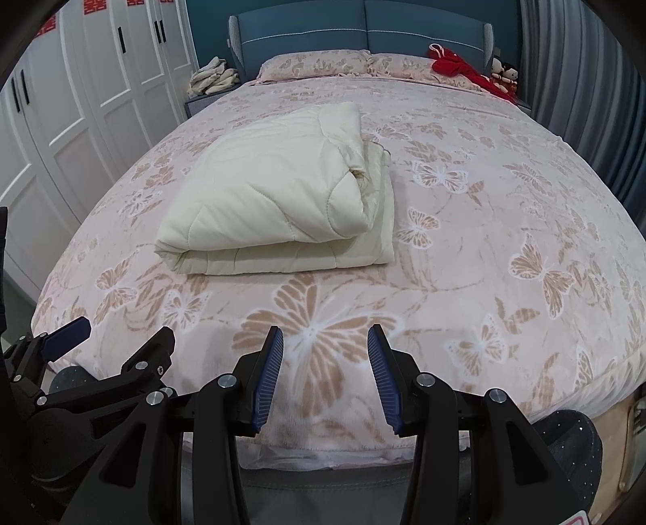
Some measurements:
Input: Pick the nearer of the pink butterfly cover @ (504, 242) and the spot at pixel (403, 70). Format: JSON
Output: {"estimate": "pink butterfly cover @ (504, 242)"}
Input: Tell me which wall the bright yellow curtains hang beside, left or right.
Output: The right, but they're blue-grey, not yellow.
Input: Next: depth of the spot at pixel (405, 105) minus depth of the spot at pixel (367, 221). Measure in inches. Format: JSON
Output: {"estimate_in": 19.3}
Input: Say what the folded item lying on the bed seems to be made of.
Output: It seems to be made of soft, padded fabric.
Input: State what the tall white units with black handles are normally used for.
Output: They are normally used for storing clothes and other household belongings.
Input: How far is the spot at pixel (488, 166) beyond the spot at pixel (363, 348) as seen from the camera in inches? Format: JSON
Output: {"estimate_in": 7.7}
